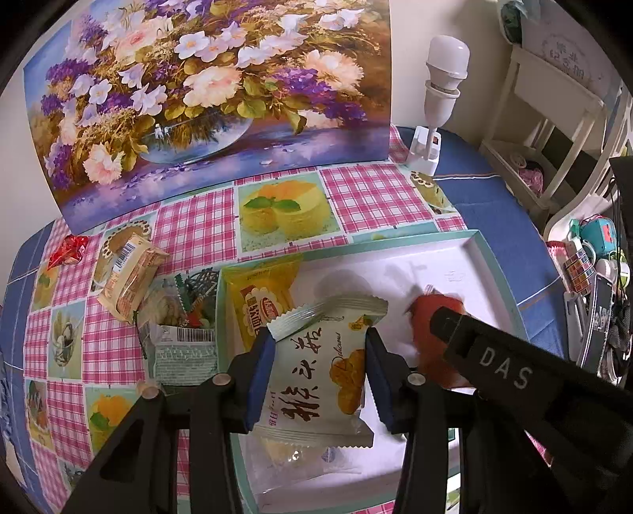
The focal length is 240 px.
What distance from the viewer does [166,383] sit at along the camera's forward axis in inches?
6.05

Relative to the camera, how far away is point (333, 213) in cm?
28.6

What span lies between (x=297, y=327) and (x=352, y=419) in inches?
2.05

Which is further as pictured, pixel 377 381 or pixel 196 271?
pixel 196 271

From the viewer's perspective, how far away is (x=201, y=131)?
0.840 feet

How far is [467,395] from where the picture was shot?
69 mm

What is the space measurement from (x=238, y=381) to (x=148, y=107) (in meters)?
0.344

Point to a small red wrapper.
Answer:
[67, 252]

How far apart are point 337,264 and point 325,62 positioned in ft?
0.850

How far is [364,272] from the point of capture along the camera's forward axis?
24.4 centimetres

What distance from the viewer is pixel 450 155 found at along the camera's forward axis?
365 millimetres

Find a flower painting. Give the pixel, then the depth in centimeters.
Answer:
(205, 99), 22.6 centimeters

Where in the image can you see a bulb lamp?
[442, 78]

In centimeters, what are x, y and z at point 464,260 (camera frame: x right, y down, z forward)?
(17.8, -1.3, 25.1)

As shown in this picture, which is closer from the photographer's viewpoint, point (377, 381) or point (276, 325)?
point (377, 381)

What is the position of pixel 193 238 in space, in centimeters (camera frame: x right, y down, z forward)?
(-15.1, -4.1, 27.1)

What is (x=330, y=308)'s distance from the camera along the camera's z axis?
12.1cm

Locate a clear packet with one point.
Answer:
[178, 300]

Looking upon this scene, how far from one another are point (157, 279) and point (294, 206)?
191 millimetres

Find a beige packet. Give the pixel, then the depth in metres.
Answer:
(128, 277), 0.209 metres

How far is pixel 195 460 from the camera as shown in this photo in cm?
4.2

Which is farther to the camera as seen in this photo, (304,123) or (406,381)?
(304,123)

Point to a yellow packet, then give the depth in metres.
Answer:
(263,300), 0.176 metres
